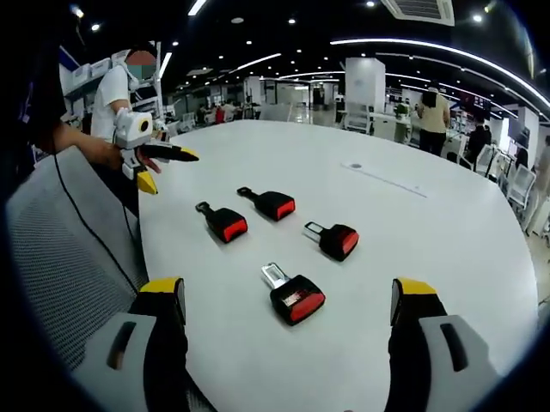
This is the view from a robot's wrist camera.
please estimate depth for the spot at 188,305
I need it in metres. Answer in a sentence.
The range from the camera to the spot at 188,305 is 0.191m.
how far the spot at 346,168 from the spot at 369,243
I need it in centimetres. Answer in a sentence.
The actual distance between the spot at 346,168 and the spot at 369,243 is close to 35.1cm.
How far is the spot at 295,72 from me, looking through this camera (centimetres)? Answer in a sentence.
The distance from the camera to the spot at 295,72 is 549.0cm.
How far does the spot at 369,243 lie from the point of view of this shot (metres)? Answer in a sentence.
The range from the camera to the spot at 369,243 is 0.286m.
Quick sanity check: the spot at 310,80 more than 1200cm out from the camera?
no
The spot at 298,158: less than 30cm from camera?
no
